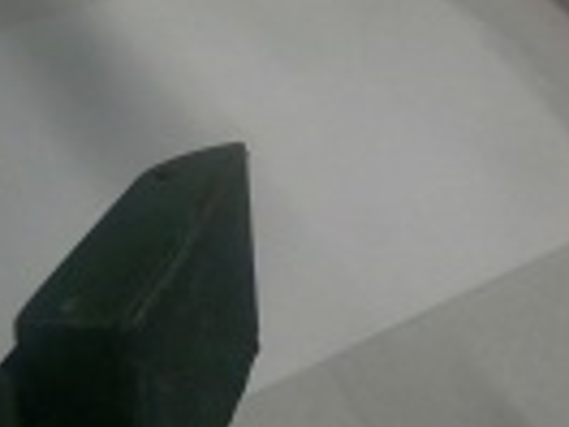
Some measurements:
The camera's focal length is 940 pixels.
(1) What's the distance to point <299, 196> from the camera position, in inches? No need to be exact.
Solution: About 7 inches.
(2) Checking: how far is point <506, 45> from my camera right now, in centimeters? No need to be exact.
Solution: About 20 centimeters.
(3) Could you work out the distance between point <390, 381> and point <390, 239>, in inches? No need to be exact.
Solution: About 1 inch.
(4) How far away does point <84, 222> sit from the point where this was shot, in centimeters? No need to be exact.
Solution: About 18 centimeters.
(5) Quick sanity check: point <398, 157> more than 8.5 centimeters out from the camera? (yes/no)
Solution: Yes.
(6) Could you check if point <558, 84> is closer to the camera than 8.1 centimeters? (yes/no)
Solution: No.
